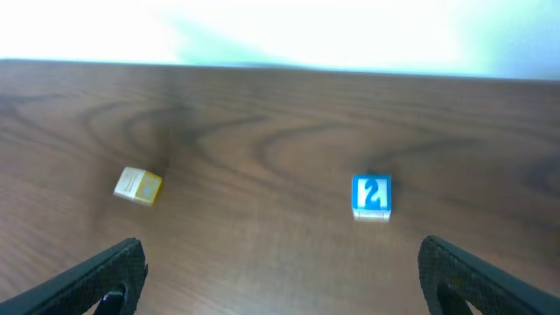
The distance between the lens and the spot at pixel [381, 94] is 29.1 cm.
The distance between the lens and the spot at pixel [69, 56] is 49.7 cm.
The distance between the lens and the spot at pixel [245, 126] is 32.6 cm.
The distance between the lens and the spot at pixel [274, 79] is 34.1 cm.
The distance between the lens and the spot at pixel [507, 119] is 24.5 cm.
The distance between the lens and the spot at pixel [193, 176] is 32.1 cm.
